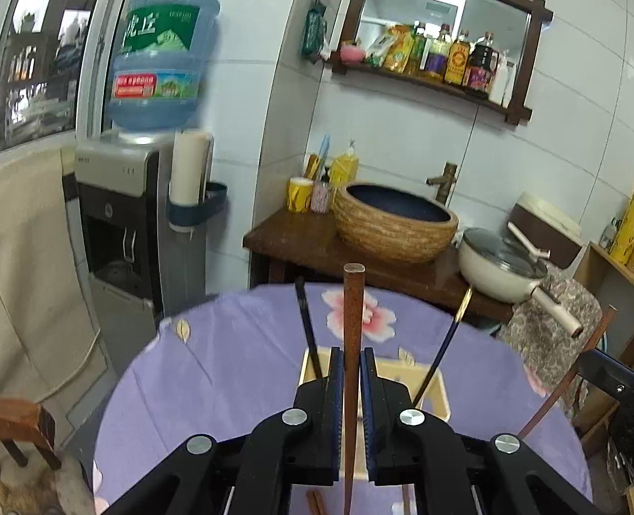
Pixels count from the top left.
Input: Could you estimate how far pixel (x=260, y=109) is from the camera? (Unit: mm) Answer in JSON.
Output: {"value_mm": 763}
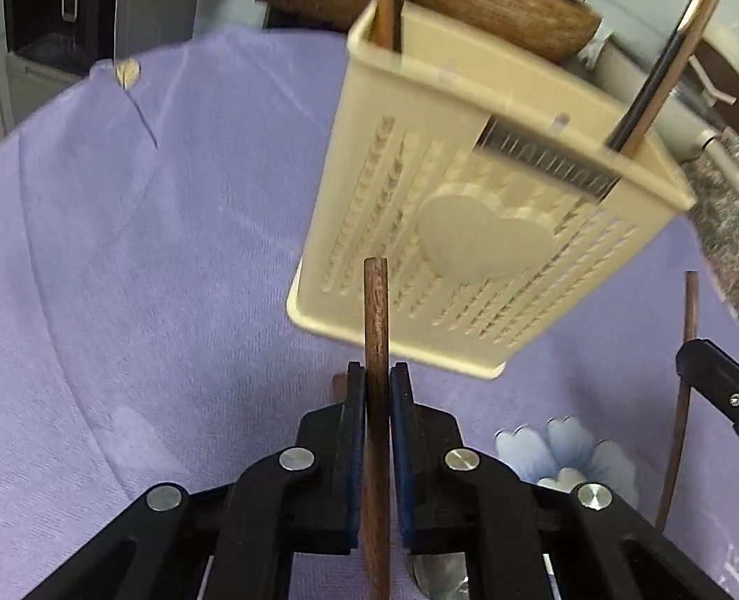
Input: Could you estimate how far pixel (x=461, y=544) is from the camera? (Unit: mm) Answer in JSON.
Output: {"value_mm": 71}
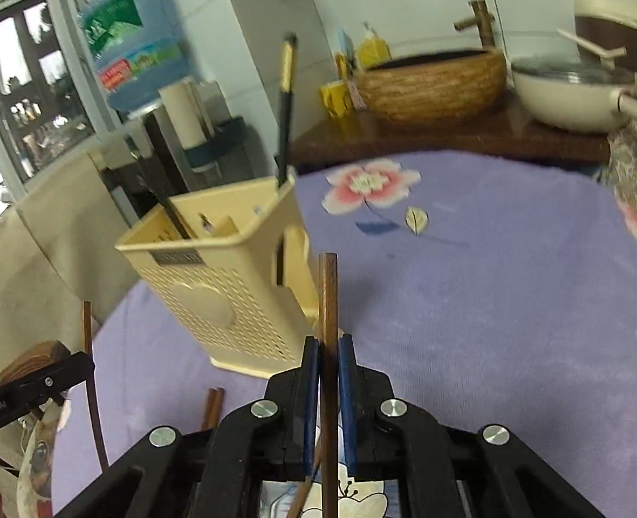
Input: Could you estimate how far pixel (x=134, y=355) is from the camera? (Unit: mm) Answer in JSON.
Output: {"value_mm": 361}
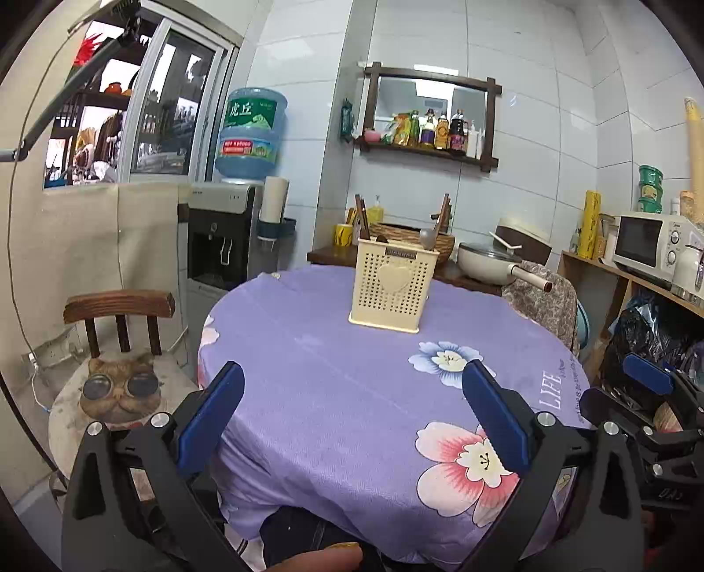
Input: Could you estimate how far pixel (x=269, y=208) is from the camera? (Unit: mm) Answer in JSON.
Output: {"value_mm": 923}
